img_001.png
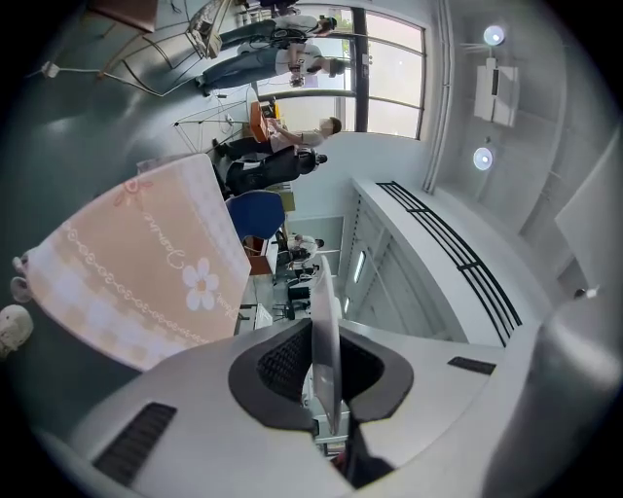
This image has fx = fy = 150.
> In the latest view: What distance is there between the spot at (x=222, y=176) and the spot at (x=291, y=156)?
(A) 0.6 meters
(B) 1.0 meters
B
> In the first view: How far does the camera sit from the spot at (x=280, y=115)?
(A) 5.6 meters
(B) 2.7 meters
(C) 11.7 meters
B
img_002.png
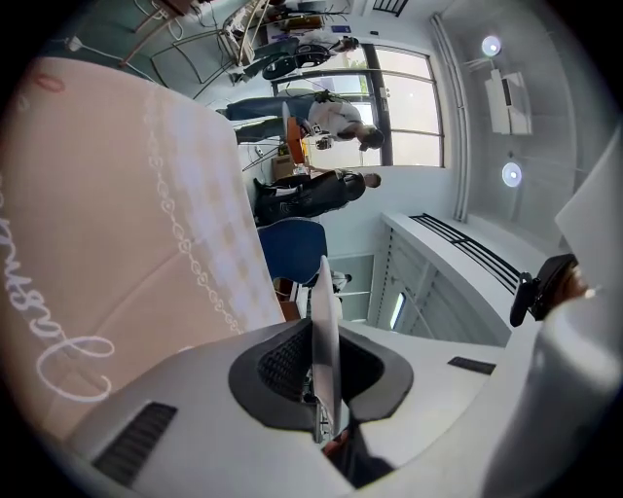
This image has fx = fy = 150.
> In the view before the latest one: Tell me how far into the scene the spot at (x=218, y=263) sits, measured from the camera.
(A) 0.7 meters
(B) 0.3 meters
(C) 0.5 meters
C
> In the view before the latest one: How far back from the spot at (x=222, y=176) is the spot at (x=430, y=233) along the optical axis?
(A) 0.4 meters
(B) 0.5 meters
B
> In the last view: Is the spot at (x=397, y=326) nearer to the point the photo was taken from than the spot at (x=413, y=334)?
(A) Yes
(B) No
B
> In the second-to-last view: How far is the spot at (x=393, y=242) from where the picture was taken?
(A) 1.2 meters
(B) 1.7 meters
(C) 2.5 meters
C
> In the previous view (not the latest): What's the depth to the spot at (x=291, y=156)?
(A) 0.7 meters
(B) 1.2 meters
B
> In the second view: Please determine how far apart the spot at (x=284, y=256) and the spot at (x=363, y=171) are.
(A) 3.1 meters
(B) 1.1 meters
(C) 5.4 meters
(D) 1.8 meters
A
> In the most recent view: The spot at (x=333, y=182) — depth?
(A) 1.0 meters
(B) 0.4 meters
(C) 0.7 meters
A
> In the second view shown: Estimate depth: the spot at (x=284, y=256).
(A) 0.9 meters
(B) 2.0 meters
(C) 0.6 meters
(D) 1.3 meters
A
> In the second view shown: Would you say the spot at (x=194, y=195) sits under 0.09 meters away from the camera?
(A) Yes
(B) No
B
